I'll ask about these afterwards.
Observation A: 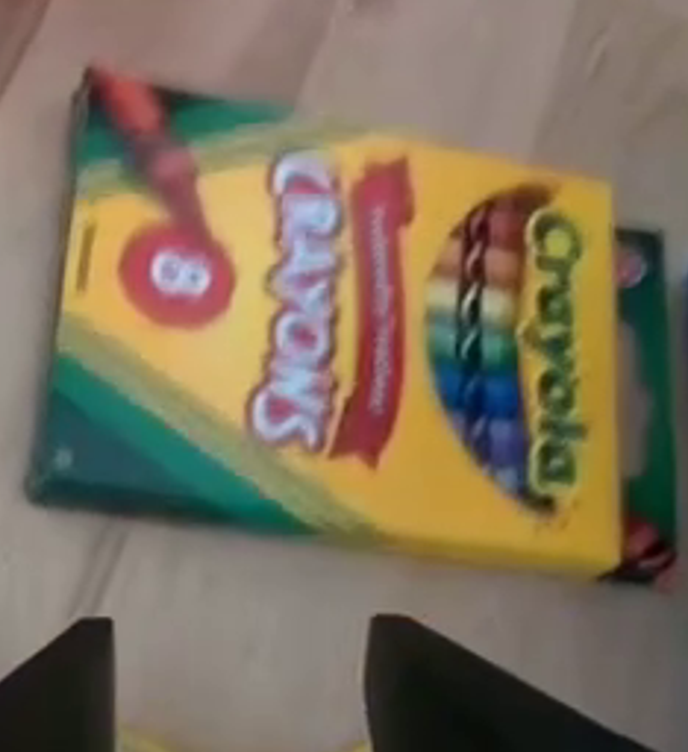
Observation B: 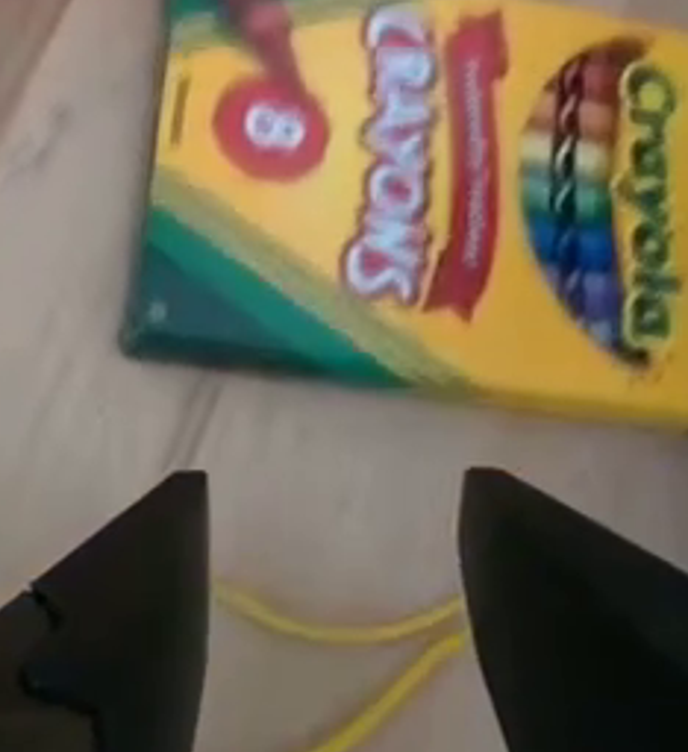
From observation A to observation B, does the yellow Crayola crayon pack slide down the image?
no
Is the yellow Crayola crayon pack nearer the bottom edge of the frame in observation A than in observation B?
yes
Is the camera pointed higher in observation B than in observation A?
no
